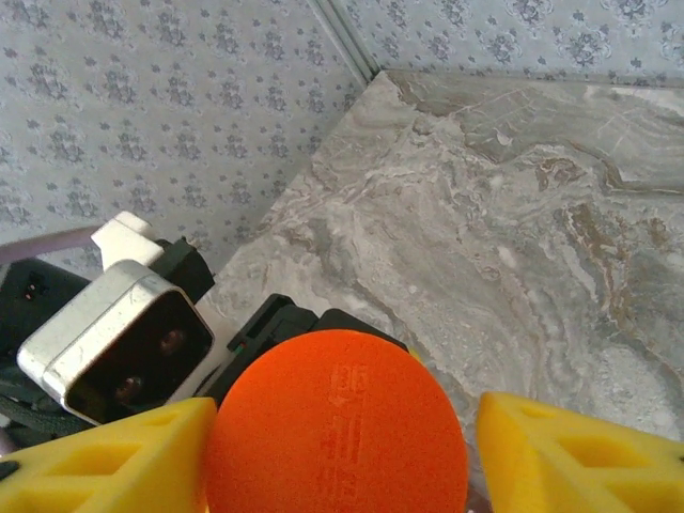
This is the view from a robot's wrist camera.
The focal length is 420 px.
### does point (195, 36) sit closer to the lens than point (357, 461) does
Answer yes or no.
no

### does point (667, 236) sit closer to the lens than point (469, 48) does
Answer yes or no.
yes

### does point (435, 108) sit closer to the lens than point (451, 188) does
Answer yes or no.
no

